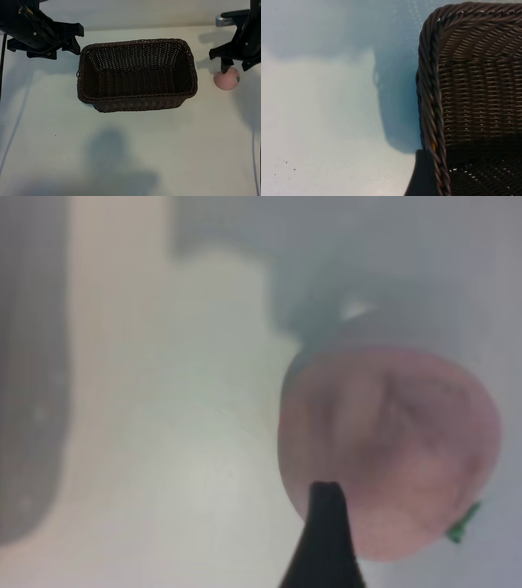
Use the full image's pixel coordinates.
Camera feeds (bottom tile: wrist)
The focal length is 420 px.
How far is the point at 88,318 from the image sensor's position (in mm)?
198

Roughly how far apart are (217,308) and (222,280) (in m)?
0.013

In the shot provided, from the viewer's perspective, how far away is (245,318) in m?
0.198

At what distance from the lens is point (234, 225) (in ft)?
0.627

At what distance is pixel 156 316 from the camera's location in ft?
0.651

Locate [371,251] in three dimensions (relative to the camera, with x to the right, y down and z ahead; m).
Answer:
(0.050, -0.060, 0.194)

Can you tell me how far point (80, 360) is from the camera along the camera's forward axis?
7.94 inches

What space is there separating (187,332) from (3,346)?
8.7 centimetres

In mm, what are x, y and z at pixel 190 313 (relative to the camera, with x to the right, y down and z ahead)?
(-34, -33, 198)

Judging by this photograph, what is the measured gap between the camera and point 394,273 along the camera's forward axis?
19.6 cm

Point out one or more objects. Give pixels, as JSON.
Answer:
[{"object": "peach", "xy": [399, 440]}]

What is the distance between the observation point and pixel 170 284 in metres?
0.196

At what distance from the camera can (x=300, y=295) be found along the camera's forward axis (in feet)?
0.646
